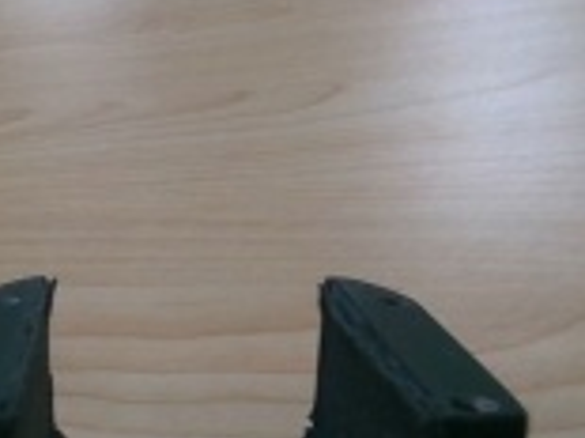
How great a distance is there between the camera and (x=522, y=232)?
0.233 metres

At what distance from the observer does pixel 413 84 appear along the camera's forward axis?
0.289 metres

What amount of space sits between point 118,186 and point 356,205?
77 mm

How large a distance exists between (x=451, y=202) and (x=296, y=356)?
6.8 cm

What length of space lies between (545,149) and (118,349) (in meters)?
0.135

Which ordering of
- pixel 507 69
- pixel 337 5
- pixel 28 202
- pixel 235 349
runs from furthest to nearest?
pixel 337 5, pixel 507 69, pixel 28 202, pixel 235 349

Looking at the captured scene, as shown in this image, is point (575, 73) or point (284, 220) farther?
point (575, 73)

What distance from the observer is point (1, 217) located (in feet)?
0.856

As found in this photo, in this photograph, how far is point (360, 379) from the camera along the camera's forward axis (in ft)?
0.297

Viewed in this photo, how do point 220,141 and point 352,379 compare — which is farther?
point 220,141

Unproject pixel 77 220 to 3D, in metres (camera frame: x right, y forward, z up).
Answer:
(-0.068, 0.256, 0.000)

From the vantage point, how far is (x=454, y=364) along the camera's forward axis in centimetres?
8.6

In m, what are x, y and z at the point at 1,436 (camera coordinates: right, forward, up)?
(-0.026, 0.068, -0.019)

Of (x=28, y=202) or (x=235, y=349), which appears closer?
(x=235, y=349)

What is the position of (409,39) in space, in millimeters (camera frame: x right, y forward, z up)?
(39, 310, 62)

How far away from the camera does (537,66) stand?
0.289 meters

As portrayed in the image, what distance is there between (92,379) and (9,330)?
0.419 feet

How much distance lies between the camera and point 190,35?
334mm

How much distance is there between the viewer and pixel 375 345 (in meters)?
0.090

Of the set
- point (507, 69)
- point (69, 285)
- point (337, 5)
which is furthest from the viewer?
point (337, 5)

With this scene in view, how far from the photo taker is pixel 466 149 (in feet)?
0.857

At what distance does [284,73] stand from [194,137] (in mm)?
44

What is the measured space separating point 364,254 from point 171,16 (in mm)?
165
